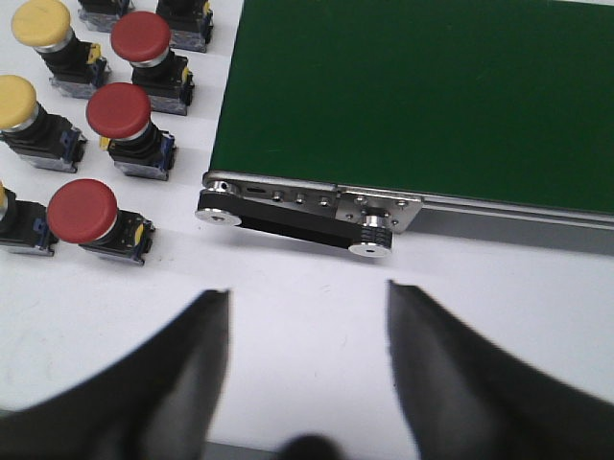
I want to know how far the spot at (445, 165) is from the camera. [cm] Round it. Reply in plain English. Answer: Estimated at 28cm.
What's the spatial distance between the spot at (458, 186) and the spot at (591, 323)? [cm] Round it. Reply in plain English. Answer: 14cm or so.
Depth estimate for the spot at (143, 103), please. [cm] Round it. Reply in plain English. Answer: Close to 29cm.
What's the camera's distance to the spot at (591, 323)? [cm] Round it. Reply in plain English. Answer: Close to 32cm.
